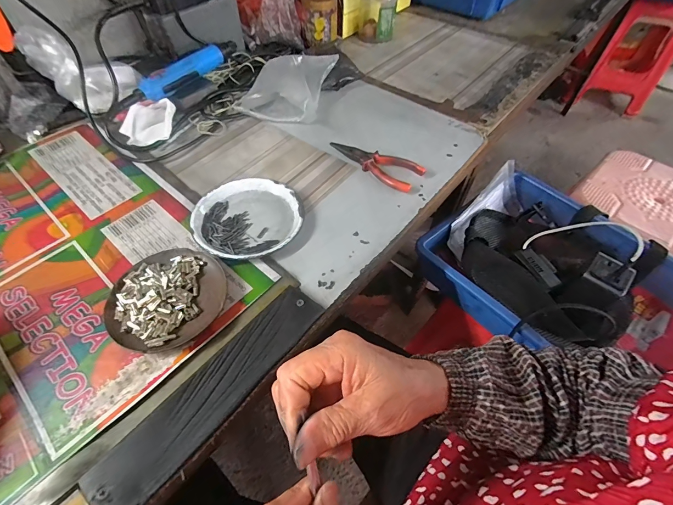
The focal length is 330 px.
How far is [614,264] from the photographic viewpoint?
1.386 ft

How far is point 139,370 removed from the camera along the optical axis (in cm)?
30.2

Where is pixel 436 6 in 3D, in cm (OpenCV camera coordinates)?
(27.1, -66.5, 88.5)

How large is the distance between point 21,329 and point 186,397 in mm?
195

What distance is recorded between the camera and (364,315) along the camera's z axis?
1.028 meters

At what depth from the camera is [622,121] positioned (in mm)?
1808

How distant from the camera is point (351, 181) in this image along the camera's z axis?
0.467 meters

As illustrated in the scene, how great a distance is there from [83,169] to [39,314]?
0.234 m

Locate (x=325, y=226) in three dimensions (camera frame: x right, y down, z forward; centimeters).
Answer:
(-1.4, -3.3, 41.8)

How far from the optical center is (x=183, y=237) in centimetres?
39.9

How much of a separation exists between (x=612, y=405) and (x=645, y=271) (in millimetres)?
386

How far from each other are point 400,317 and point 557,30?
88.7cm

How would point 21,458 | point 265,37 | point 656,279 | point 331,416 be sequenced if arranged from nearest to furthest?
point 331,416 < point 21,458 < point 656,279 < point 265,37

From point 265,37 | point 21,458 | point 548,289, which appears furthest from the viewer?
point 265,37

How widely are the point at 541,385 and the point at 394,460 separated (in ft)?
0.754

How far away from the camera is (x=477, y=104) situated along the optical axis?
0.609m

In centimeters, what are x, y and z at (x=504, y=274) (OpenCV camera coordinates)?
(25.8, 3.4, 50.1)

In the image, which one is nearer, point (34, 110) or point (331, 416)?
point (331, 416)

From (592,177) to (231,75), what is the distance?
2.704 ft

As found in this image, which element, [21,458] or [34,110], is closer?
[21,458]

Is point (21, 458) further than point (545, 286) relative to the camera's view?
No

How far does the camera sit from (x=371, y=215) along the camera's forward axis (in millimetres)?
433

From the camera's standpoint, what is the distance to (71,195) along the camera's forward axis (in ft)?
1.441
